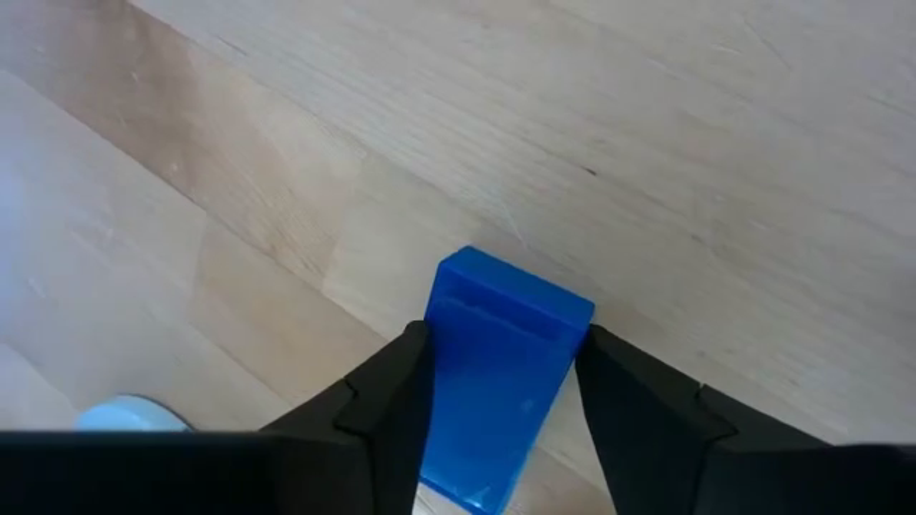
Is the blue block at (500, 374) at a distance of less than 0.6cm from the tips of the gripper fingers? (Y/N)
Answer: N.
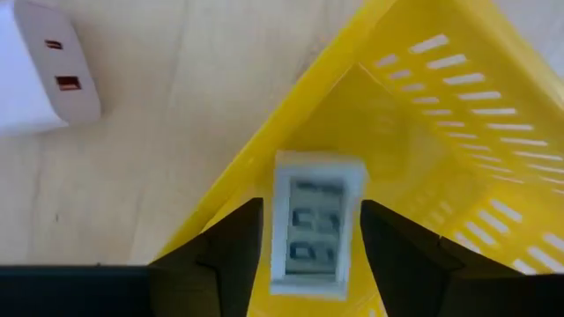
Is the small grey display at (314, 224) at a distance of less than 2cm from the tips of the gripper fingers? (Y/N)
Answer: Y.
